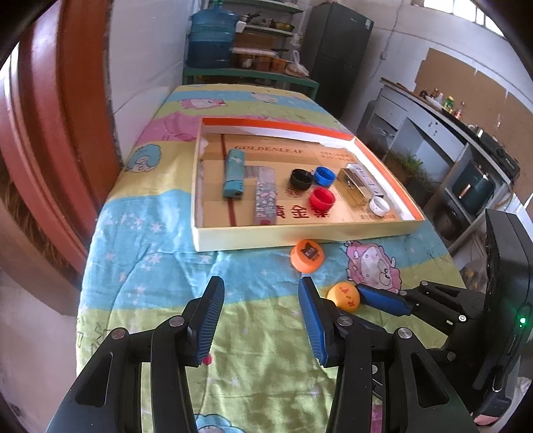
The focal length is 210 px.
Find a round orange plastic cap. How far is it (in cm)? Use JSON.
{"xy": [306, 254], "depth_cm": 18.0}
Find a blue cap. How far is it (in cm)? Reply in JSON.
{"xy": [324, 176], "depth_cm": 28.3}
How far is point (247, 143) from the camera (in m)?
0.31
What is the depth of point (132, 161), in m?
0.24
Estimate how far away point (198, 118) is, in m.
0.36
